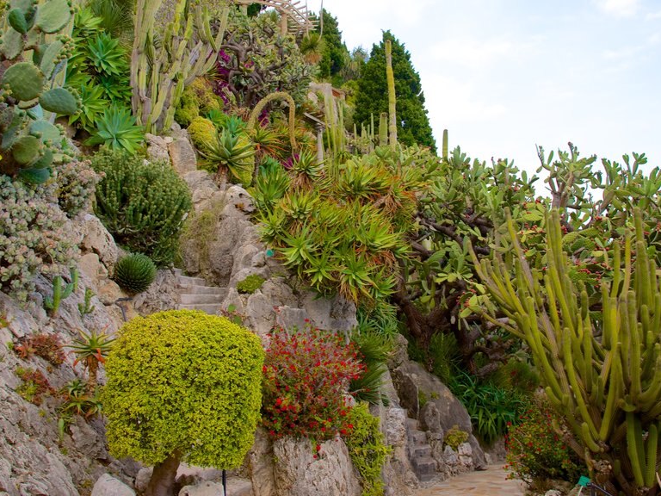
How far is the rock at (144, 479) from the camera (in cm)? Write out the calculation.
Endpoints: (149, 467), (140, 495)
Actual size ≈ 30.5 cm
Apparent size = √((149 - 140)² + (495 - 467)²) = 29 px
Focal length ≈ 640 px
Distance from the camera = focal length · actual size / apparent size = 640 · 30.5 / 29 = 673.1 cm
